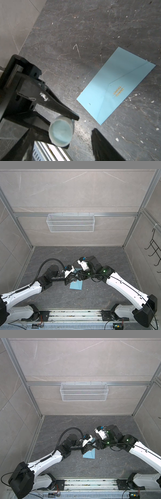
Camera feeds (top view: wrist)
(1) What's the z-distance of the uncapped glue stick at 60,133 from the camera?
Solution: about 3.3 in
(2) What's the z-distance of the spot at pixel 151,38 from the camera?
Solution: about 12.1 in
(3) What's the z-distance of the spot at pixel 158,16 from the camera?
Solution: about 12.4 in
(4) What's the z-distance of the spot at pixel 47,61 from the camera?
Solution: about 16.6 in
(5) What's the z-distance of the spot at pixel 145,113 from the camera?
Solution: about 10.9 in
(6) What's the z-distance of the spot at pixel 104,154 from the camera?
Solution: about 2.7 in
